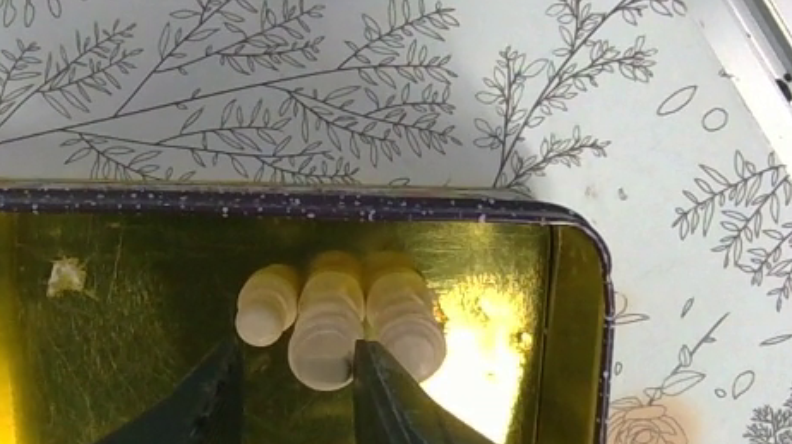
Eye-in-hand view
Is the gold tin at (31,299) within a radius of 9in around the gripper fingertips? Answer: yes
